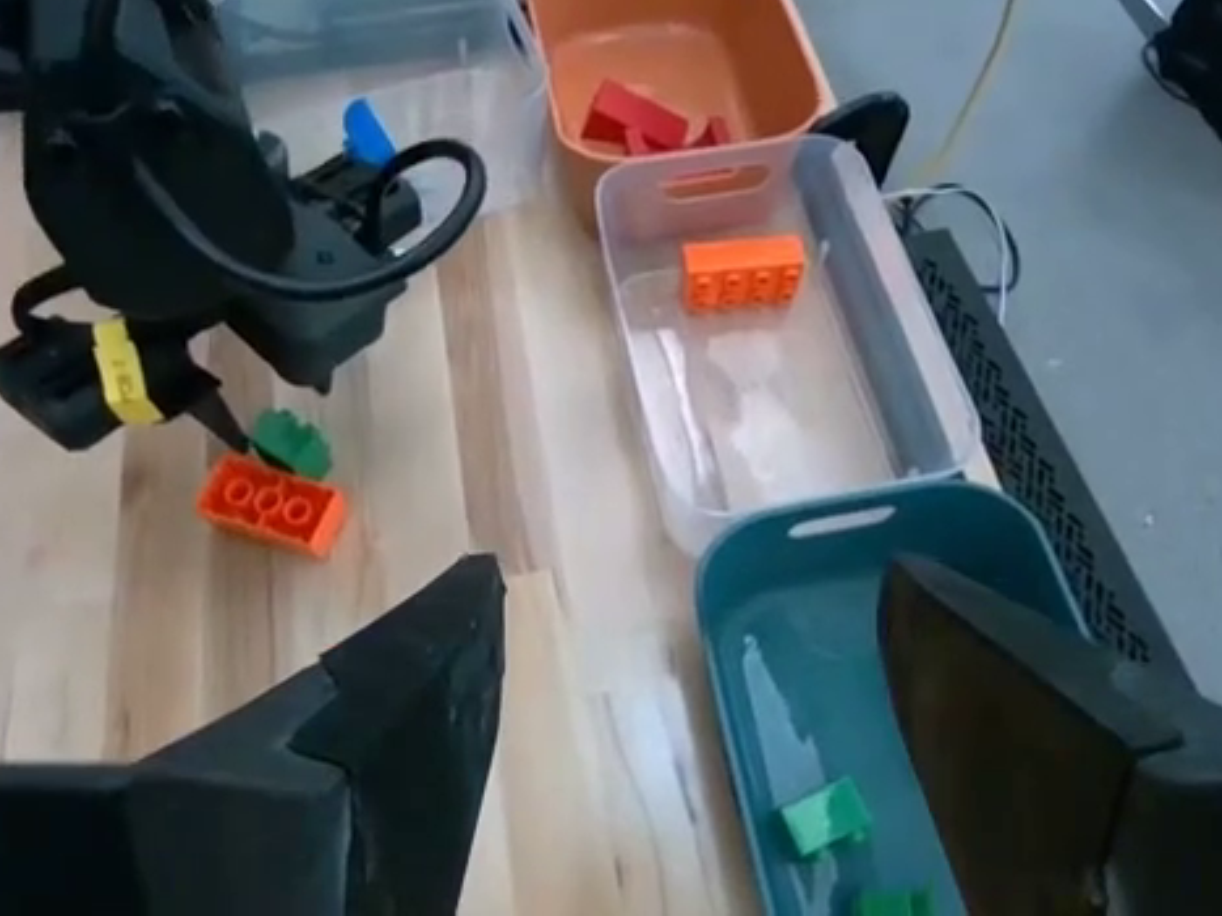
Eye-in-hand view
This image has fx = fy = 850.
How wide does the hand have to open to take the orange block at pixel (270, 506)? The orange block at pixel (270, 506): about 3.4 cm.
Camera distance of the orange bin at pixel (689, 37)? About 58.0 cm.
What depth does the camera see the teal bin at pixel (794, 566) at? Estimated at 39.3 cm.
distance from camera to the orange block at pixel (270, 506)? Depth: 42.0 cm.
